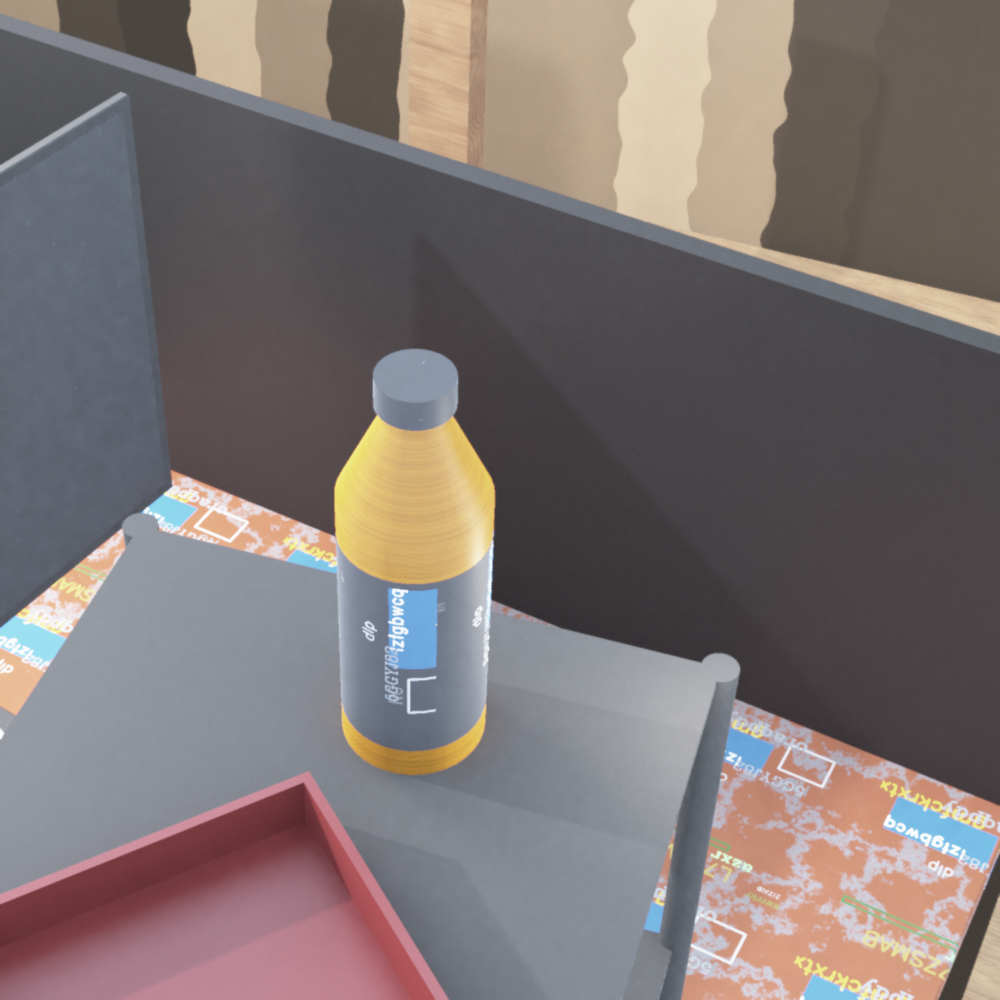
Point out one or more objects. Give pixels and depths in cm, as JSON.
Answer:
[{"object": "bottle", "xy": [414, 574], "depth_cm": 69.7}]

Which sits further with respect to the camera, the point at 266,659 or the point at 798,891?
the point at 798,891

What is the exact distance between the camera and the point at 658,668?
82.3cm

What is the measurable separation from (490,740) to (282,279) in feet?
2.83

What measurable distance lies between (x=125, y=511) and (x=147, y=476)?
34mm

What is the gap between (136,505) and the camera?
157.8 cm

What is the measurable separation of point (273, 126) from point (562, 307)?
0.881 ft

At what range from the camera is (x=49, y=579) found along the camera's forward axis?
4.978ft

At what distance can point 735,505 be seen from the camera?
1492mm

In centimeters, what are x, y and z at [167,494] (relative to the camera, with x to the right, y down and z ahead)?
(-31.3, -0.5, 179.2)

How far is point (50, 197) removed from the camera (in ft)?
4.37

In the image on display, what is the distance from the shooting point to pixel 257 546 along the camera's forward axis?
174.5 centimetres

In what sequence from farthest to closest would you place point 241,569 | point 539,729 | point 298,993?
point 241,569 → point 539,729 → point 298,993

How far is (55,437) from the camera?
4.749 feet

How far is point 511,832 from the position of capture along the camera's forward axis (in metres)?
0.76

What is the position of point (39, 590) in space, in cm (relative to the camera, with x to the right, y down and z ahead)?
(-36.6, 7.2, 151.2)

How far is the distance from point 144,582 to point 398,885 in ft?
0.66

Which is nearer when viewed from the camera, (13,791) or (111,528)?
(13,791)
